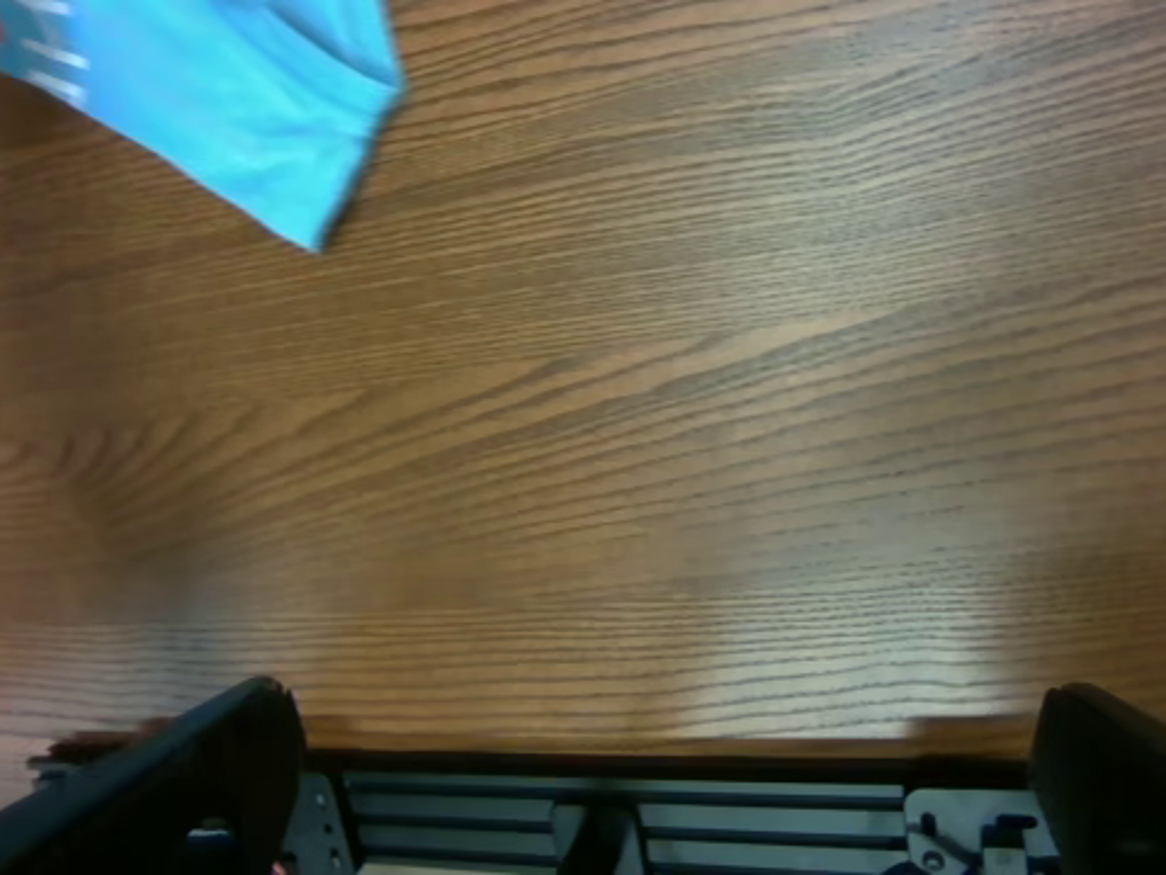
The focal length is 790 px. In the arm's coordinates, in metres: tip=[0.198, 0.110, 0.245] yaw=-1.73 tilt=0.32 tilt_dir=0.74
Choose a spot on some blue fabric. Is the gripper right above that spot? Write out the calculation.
Blue fabric: at (248, 86)
Spot straight below the gripper: (819, 383)
Gap right in the image ≈ -0.278 m
Gap up in the image ≈ 0.131 m
Image right, in the arm's axes = (cos(yaw), sin(yaw)) = (cos(-1.73), sin(-1.73)) = (-0.159, -0.987)
Image up, in the arm's axes = (-sin(yaw), cos(yaw)) = (0.987, -0.159)
Move = gap right × image right + gap up × image up = -0.278 × (-0.159, -0.987) + 0.131 × (0.987, -0.159) = (0.173, 0.254) m
Goal = tip + move = (0.198, 0.110) + (0.173, 0.254) = (0.371, 0.364) m
Length of the move = √(0.173² + 0.254²) = 0.307 m
Lined up (within 0.02 m)? 0.307 ≥ 0.02, so no
